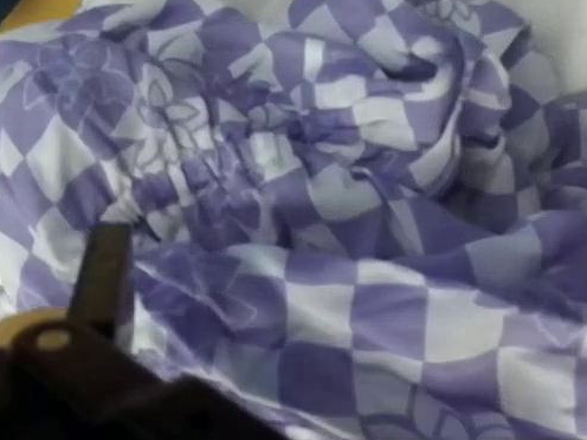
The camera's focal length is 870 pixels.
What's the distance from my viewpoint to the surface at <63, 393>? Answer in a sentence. Seen from the camera, the surface at <63, 393> lies at a depth of 3.9 inches.
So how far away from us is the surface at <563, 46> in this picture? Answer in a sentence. Relative to the camera, the surface at <563, 46> sits at a depth of 9.9 inches.
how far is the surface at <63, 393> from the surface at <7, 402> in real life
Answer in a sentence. Taking depth into account, the surface at <7, 402> and the surface at <63, 393> are 0.4 inches apart.
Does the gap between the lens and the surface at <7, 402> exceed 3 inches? Yes.
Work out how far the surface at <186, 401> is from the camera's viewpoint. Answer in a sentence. The depth of the surface at <186, 401> is 3.7 inches.
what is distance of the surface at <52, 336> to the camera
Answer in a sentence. In this image, the depth of the surface at <52, 336> is roughly 4.4 inches.
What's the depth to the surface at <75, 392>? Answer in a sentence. The estimated depth of the surface at <75, 392> from the camera is 3.9 inches.
